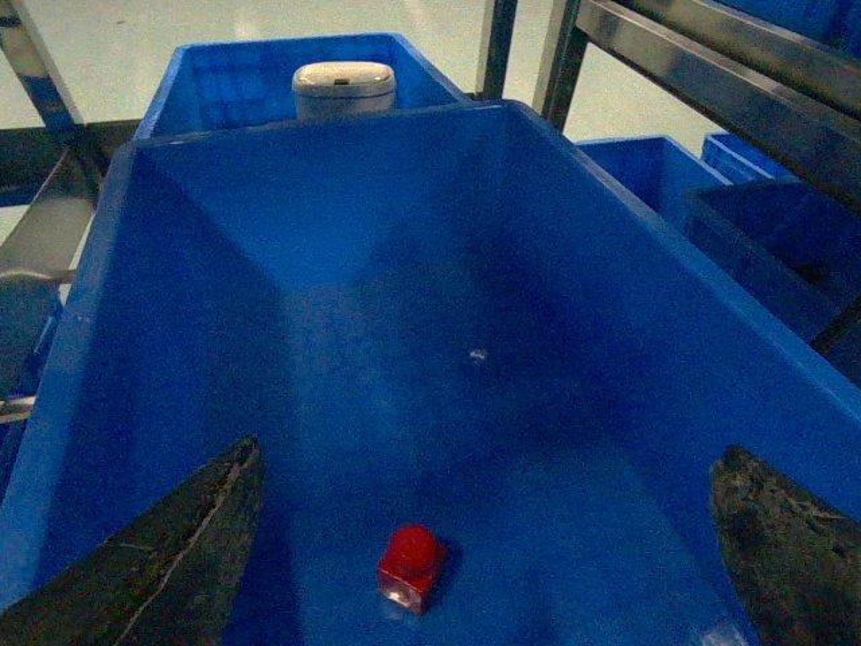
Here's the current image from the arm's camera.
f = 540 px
- Jaw opening for the red block? (Unit: inches)
- 1.4 inches
- Estimate depth: the red block. (Unit: inches)
- 11.8 inches
